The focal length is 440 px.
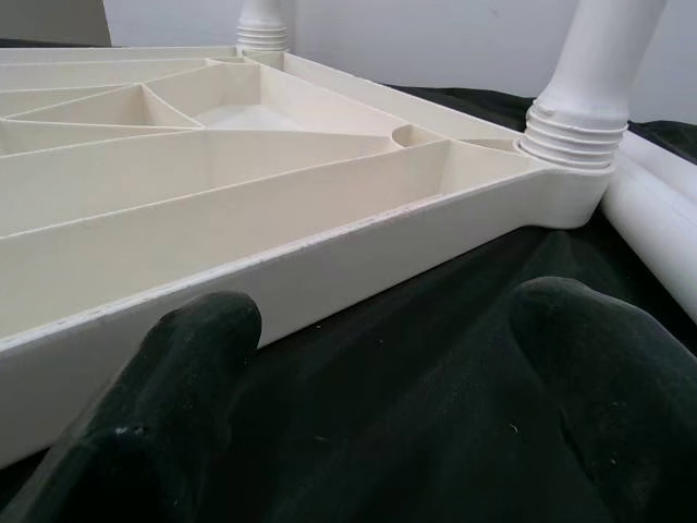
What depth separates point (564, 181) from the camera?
0.226 m

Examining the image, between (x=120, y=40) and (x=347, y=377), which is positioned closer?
(x=347, y=377)

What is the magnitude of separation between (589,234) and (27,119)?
28.9 cm

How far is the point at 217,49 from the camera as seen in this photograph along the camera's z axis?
0.426 m

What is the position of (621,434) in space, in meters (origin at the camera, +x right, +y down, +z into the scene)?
(0.041, 0.027, 0.066)

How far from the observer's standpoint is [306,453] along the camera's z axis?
0.116 meters

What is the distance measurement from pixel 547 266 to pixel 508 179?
4.3cm

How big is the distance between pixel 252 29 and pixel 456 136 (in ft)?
0.923

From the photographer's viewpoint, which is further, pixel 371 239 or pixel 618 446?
pixel 371 239

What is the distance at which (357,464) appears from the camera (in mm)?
115

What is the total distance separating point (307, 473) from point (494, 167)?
18.0 cm

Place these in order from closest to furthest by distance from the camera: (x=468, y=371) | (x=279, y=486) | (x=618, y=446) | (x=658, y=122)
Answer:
(x=618, y=446), (x=279, y=486), (x=468, y=371), (x=658, y=122)

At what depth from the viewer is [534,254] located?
8.20 inches

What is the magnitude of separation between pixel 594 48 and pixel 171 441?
9.50 inches

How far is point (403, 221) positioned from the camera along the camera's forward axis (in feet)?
0.526

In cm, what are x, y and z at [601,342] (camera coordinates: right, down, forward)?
(4.2, 1.4, 7.3)

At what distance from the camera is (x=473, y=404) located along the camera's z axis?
0.134m

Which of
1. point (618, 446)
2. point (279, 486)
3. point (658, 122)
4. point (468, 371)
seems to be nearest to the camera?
point (618, 446)

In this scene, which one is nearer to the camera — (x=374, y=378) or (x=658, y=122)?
(x=374, y=378)

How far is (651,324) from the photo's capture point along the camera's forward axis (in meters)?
0.074

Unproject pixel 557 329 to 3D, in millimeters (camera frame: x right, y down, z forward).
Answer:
(40, 14, 84)

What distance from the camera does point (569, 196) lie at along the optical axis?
0.757 feet
